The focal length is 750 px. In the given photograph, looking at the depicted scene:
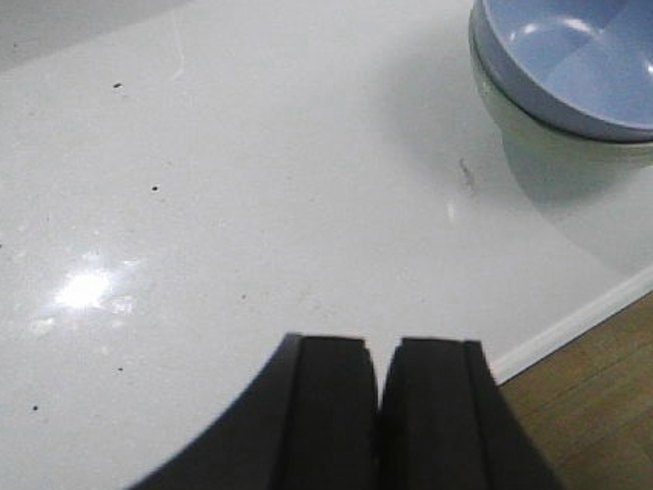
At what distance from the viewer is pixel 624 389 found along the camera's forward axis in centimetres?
110.5

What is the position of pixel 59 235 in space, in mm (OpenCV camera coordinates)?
(-133, -5, 389)

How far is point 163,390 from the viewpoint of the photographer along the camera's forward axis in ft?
1.14

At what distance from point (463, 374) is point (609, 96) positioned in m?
0.34

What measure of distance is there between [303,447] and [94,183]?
1.123 feet

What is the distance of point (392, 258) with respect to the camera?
37.2cm

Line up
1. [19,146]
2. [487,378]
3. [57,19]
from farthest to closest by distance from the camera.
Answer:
[57,19] → [19,146] → [487,378]

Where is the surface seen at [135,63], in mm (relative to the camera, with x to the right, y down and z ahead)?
(-110, -105, 444)

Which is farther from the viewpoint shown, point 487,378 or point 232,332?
point 232,332

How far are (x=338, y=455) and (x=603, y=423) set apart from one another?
3.613 ft

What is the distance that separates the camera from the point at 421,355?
109 millimetres

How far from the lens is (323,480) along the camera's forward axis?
0.08m

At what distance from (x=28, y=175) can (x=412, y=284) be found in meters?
0.21

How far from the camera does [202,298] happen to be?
368 mm

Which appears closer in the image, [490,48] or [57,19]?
[490,48]

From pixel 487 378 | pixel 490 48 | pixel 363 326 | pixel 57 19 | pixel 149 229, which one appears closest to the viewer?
pixel 487 378

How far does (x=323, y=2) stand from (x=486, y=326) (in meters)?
0.23

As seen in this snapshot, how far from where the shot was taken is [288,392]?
9.7cm

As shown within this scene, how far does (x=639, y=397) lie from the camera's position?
3.606 feet

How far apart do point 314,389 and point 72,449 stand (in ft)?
0.88

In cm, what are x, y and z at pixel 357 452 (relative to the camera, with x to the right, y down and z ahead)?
(0.4, 2.4, 8.7)

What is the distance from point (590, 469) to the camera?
1.05 meters
